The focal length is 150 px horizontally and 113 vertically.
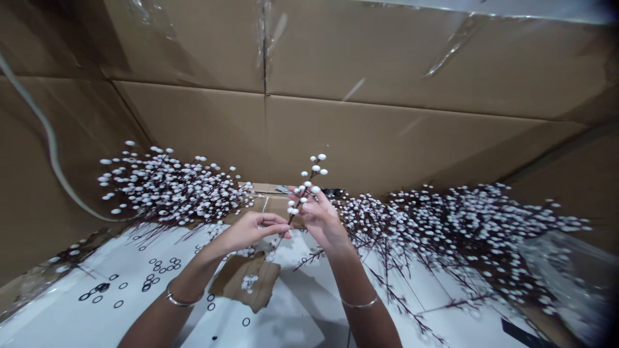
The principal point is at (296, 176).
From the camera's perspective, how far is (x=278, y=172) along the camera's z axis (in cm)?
50.3

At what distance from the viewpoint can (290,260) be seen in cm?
40.7

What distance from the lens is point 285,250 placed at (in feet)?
1.41

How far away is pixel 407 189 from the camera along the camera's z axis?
559 millimetres

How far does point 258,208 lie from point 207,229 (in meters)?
0.17

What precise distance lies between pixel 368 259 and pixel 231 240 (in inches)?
15.98

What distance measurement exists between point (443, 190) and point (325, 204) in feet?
1.89

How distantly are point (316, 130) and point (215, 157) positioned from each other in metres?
0.33

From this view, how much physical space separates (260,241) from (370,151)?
0.48 metres

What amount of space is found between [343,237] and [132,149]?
60.2 cm

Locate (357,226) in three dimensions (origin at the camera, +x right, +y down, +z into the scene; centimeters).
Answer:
(19.1, 20.5, 47.5)

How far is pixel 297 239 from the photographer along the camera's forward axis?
45.1cm

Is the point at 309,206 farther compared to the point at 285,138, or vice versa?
the point at 285,138

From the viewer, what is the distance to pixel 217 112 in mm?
381

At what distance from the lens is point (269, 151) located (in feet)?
1.49

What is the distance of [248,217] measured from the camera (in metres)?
0.25

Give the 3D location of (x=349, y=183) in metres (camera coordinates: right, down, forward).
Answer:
(0.195, 0.028, 0.550)

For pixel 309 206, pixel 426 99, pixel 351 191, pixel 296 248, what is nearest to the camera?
pixel 309 206

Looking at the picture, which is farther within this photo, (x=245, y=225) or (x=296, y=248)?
(x=296, y=248)

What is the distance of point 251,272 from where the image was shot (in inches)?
14.04

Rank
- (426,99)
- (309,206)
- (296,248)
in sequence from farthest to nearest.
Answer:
(296,248) > (426,99) > (309,206)

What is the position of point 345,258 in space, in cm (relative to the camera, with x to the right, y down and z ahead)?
(7.9, 17.3, 24.3)

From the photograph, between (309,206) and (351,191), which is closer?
(309,206)
